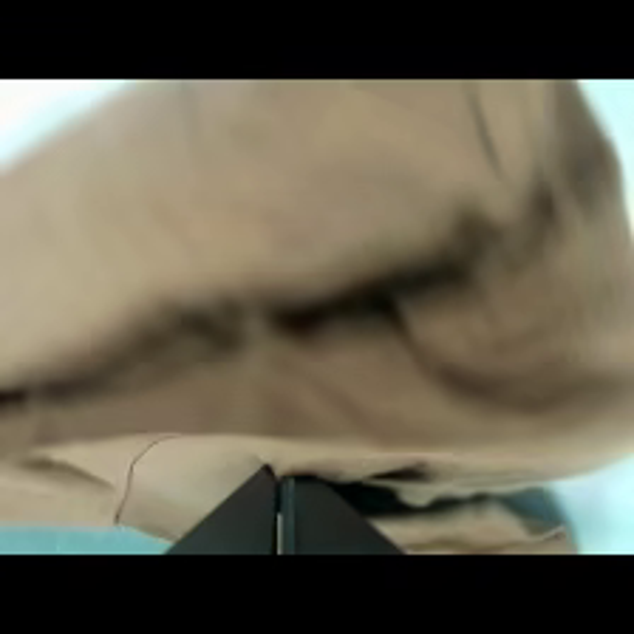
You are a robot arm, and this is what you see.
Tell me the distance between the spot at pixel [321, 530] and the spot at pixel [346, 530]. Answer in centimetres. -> About 0.6cm.
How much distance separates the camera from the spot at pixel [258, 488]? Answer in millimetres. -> About 170mm.
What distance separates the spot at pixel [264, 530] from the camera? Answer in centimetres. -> About 14.7cm.
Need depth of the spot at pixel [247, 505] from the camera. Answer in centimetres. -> About 15.7cm.
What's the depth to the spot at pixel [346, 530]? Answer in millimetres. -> About 142mm.
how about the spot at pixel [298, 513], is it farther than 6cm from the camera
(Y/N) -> Y.
